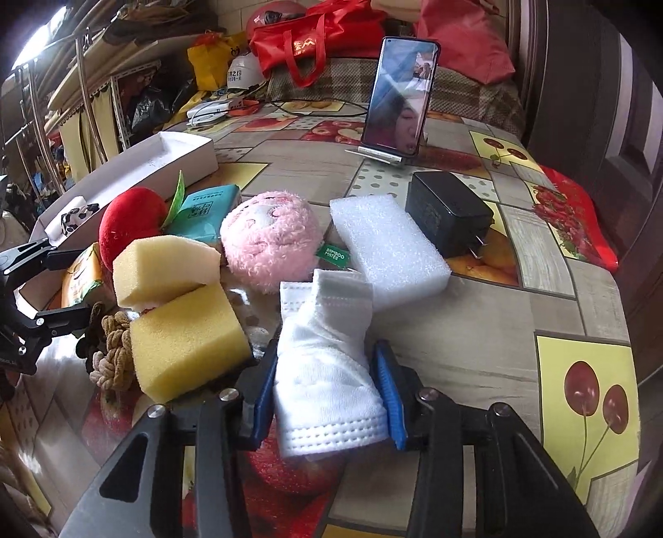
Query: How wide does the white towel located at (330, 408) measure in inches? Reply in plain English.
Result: It measures about 1.4 inches.
